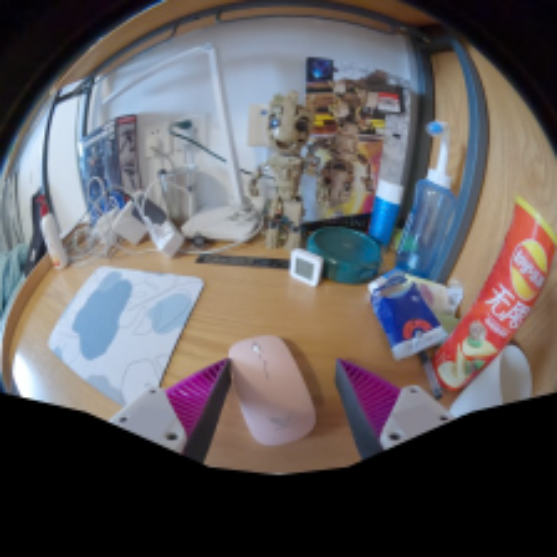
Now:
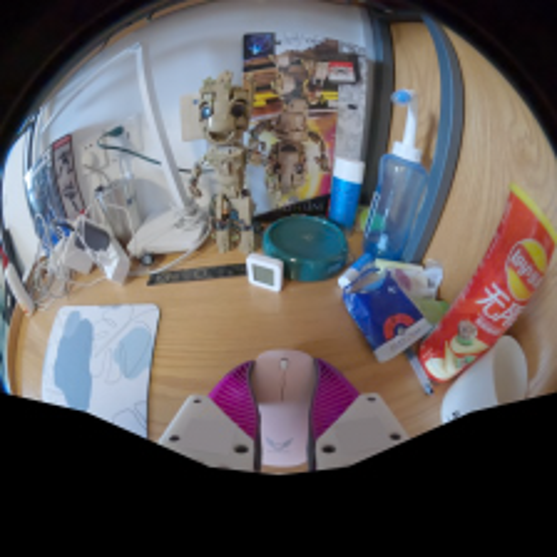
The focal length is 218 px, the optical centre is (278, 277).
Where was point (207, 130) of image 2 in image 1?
[274, 138]
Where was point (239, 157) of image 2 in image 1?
[298, 166]
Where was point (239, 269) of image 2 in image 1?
[283, 264]
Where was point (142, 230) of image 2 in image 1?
[198, 216]
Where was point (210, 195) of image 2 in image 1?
[265, 198]
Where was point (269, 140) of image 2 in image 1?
[324, 157]
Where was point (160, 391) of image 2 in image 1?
[187, 349]
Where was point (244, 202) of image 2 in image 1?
[297, 206]
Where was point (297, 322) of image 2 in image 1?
[327, 313]
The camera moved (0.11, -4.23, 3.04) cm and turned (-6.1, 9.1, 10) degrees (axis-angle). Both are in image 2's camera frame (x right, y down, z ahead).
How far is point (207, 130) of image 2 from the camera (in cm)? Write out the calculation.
Match in image 1: (274, 138)
Lens distortion: too large to triangulate
Depth by eye: about 19.9 cm
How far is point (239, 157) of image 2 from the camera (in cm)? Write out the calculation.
Match in image 1: (298, 166)
Lens distortion: too large to triangulate
Depth by eye: about 23.9 cm
